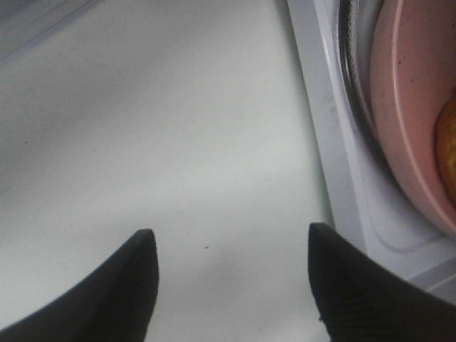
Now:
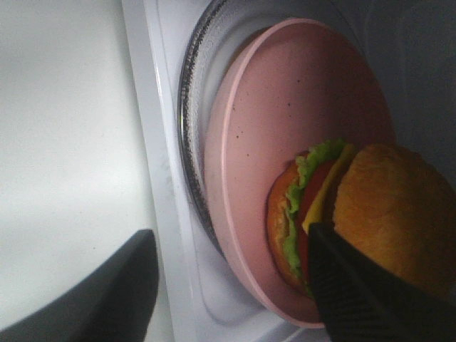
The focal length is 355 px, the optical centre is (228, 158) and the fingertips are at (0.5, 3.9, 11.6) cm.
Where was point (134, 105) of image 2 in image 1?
[291, 49]
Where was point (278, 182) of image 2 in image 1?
[447, 107]
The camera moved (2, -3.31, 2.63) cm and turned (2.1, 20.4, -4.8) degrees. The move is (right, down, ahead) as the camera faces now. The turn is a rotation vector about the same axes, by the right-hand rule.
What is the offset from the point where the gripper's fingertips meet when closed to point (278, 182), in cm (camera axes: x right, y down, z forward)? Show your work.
Match in image 1: (447, 107)
Lens distortion: small
Without the rotation = (447, 107) rotated by (-2.1, -20.4, 4.8) degrees = (301, 137)
Parallax in y = 137 − 182 = -45 px
Pixels from centre = 137 − 158 = -21 px
Depth = (focal length × move down − pixels from centre × move ahead) ÷ parallax = (355 × (-3.31) − (-21) × 2.63) ÷ (-45) = (-1175.05 − (-55.23)) ÷ (-45) = -1119.82 ÷ (-45) = 24.9 cm
Right of the camera = (x − centre x) × depth ÷ focal length = (278 − 228) × 24.9 ÷ 355 = 3.5 cm
Down from the camera = (y − centre y) × depth ÷ focal length = (182 − 158) × 24.9 ÷ 355 = 1.7 cm
From the fingertips = (right, down, depth) − fingertips = (3.5, 1.7, 24.9) − (0.5, 3.9, 11.6) = (3.0, -2.2, 13.3) cm
If I closed now, would that point be between the fingertips? no
